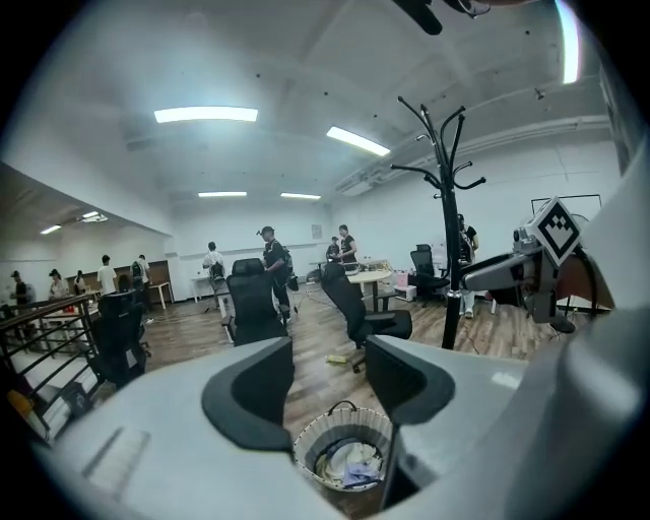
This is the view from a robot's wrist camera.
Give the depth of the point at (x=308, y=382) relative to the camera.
The point at (x=308, y=382) sits about 1.16m away.

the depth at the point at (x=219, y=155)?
Somewhere near 2.47m.

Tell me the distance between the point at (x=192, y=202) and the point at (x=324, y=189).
Somewhere around 4.22m.

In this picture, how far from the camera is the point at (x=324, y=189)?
4.81m.

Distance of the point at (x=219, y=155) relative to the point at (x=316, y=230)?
I get 3.98m.

